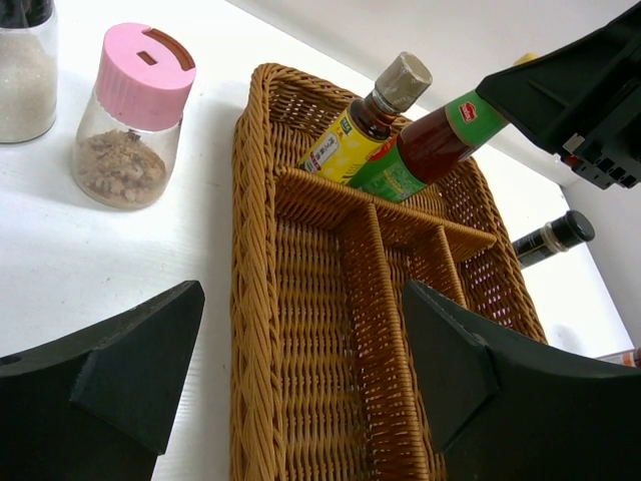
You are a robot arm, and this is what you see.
The depth of the pink-capped jar seen at [133, 117] is 20.7 cm.
Relative to the gripper, the pink-capped jar seen at [133, 117] is on the left.
